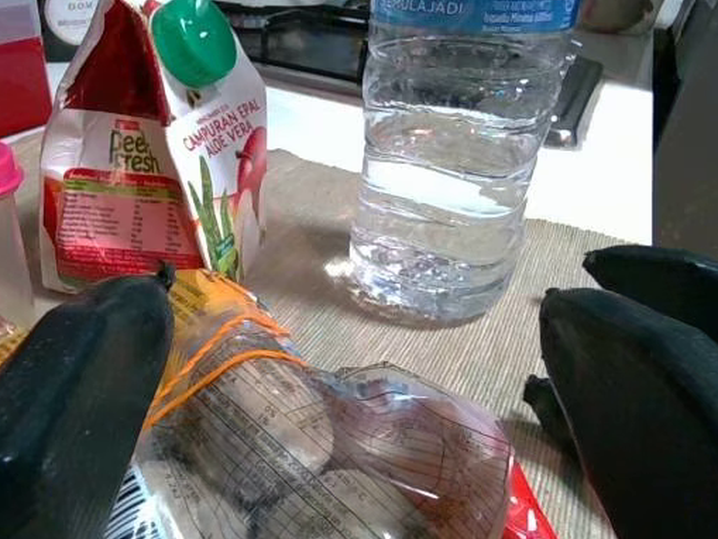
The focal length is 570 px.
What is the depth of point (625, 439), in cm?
7.3
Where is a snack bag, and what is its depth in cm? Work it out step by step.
Location: (154, 153)
Endpoints: (53, 111), (265, 116)
Size in the image = √((265 - 53)² + (116 - 111)²) = 212 px
Real size ≈ 7.2 cm
Depth = focal length × real size / size in the image = 570 × 7.2 / 212 = 19.4 cm
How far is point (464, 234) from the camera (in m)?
0.186
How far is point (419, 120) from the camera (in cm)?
17.3
